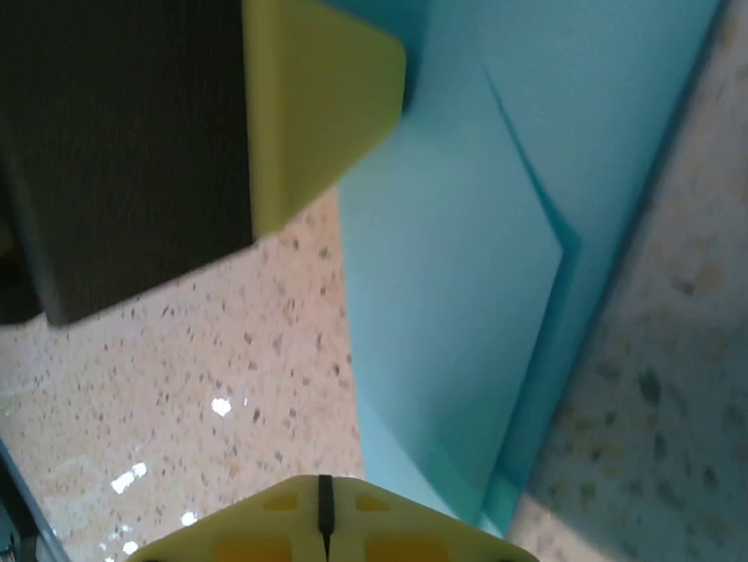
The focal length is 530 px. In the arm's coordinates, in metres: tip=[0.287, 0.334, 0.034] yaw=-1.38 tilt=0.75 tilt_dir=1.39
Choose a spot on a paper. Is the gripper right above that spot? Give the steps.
Paper: at (467, 291)
Going straight down, the gripper lands at: (408, 450)
Error right in the picture ≈ 0.012 m
Error up in the picture ≈ 0.035 m
Picture right, in the arm's axes = (cos(yaw), sin(yaw)) = (cos(-1.38), sin(-1.38)) = (0.190, -0.982)
Picture up, in the arm's axes = (-sin(yaw), cos(yaw)) = (0.982, 0.190)
Move = error right * picture right + error up * picture up = 0.012 * (0.190, -0.982) + 0.035 * (0.982, 0.190) = (0.037, -0.005) m
Target = tip + move = (0.287, 0.334) + (0.037, -0.005) = (0.324, 0.329) m
Length of the move = sqrt(0.037^2 + (-0.005)^2) = 0.037 m
Lined up (within 0.02 m)? 0.037 >= 0.02, so no
